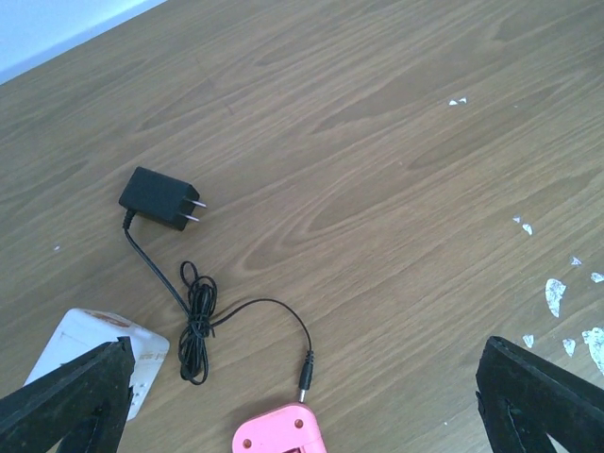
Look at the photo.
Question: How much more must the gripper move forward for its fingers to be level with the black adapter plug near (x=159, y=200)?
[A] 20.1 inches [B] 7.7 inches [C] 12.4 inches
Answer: [B]

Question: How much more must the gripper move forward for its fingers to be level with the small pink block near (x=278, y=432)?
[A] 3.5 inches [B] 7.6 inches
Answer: [A]

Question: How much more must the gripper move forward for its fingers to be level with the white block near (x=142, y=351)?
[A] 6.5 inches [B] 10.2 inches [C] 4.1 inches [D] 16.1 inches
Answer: [C]

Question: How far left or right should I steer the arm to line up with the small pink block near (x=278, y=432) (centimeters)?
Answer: 1.5 centimeters left

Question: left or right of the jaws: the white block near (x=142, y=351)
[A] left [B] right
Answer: [A]

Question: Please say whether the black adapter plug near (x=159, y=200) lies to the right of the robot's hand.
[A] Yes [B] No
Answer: [B]

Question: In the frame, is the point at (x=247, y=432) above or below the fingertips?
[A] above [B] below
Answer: [B]

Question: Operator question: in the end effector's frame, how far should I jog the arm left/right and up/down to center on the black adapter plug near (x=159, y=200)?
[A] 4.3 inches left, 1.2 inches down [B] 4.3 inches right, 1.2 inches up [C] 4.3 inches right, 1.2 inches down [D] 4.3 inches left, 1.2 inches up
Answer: [A]

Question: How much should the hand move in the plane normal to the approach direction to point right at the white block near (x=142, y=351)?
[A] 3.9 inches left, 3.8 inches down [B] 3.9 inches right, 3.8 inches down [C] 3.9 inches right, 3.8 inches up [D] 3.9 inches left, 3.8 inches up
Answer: [A]

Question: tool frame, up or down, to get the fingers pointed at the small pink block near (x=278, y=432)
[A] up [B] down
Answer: [B]

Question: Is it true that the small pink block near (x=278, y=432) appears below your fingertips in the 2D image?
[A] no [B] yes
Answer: [B]

